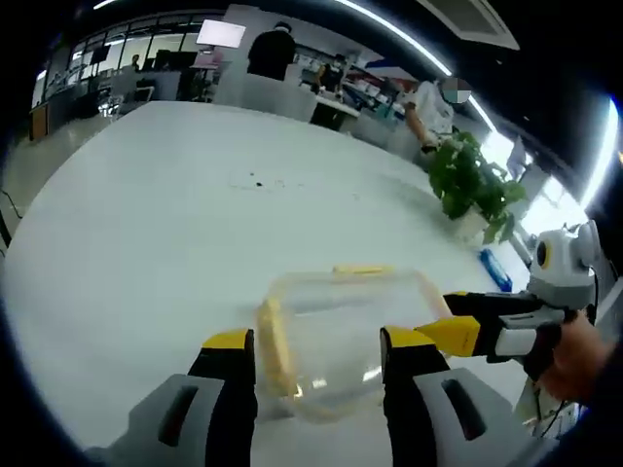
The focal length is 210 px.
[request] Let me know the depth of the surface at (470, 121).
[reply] Approximately 3.772 metres
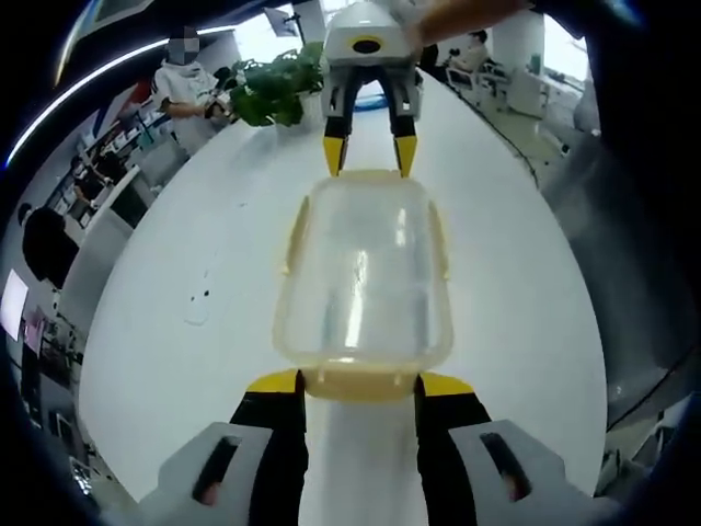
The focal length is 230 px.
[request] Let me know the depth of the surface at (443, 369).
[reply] Approximately 0.210 metres
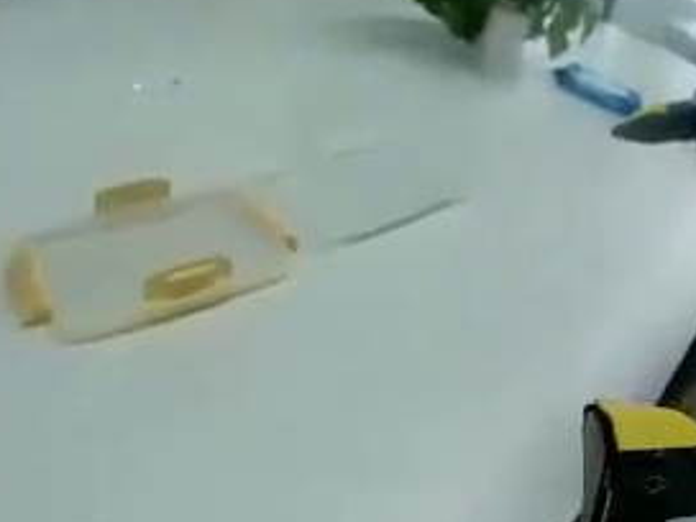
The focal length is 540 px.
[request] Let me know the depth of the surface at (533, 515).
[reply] Approximately 0.271 metres
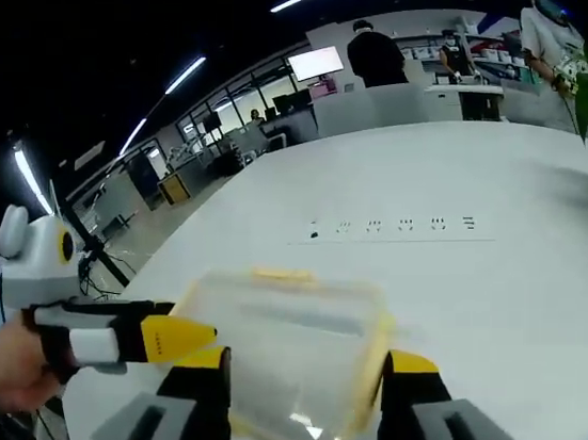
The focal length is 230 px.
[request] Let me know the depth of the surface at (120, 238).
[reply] Approximately 4.691 metres
